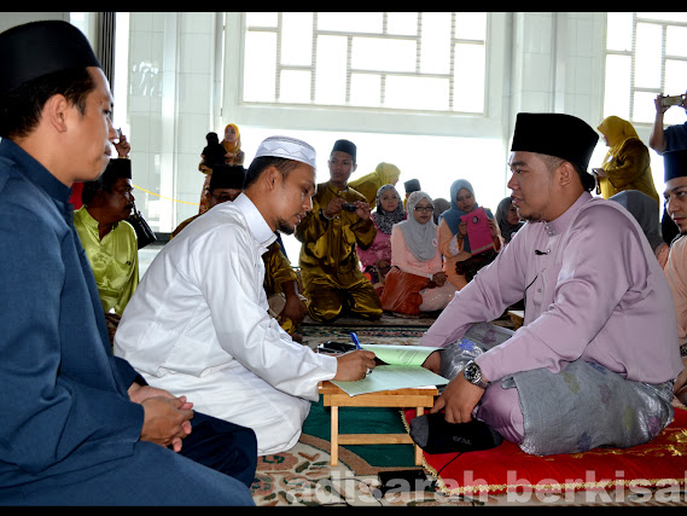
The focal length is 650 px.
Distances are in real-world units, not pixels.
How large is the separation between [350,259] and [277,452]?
3.78 meters

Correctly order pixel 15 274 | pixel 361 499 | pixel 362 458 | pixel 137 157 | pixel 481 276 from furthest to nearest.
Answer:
pixel 137 157 → pixel 481 276 → pixel 362 458 → pixel 361 499 → pixel 15 274

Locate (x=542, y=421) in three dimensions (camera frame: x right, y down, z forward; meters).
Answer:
(0.62, 0.51, 2.04)

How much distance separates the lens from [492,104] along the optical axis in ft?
39.5

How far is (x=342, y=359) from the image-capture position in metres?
2.04

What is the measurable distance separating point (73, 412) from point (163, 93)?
10067mm

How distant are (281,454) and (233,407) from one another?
0.88 feet

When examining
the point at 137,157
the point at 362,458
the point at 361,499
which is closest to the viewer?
the point at 361,499

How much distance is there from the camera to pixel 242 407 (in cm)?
217

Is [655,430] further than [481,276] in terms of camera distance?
No

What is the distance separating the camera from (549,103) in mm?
11382

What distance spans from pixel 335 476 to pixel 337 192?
13.3 ft

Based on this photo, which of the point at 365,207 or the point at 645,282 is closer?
the point at 645,282

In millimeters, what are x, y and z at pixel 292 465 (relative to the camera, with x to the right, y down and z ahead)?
(-168, 690, 2169)

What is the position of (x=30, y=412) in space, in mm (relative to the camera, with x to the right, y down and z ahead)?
(-495, 245, 1031)

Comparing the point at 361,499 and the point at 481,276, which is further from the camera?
the point at 481,276

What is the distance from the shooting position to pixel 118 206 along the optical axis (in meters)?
3.52

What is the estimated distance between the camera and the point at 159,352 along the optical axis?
2064 millimetres

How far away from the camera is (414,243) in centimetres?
669

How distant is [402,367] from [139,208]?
886 cm

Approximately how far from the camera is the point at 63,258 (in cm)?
121

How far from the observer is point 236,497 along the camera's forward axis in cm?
127

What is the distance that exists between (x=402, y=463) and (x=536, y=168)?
1149 mm
